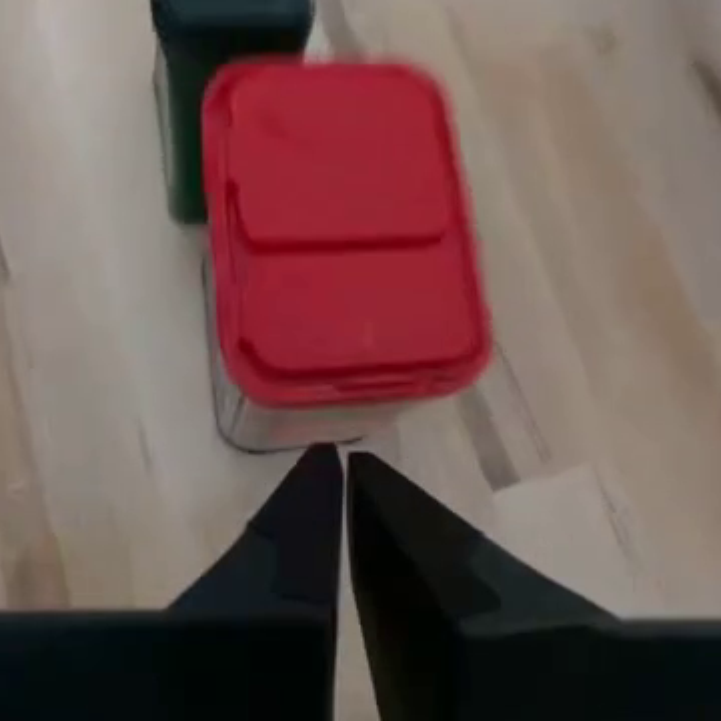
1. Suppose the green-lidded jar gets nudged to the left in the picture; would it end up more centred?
no
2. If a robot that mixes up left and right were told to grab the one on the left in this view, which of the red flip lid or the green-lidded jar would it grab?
the red flip lid
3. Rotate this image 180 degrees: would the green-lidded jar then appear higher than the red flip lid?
no
